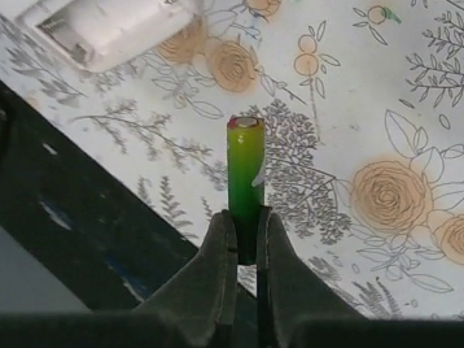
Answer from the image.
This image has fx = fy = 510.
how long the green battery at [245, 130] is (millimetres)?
39
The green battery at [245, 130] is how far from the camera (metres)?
0.128
